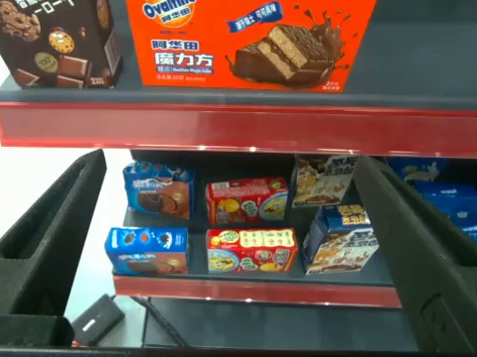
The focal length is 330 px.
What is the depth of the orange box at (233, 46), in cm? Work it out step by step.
Real size ≈ 15.6 cm
Endpoints: (135, 46), (358, 46)
Size in pixels = 358 − 135 = 223 px
Depth = focal length × real size ÷ size in pixels = 330 × 15.6 ÷ 223 = 23.1 cm
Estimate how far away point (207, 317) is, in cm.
76.5
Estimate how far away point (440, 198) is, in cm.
51.5
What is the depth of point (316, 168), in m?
0.535
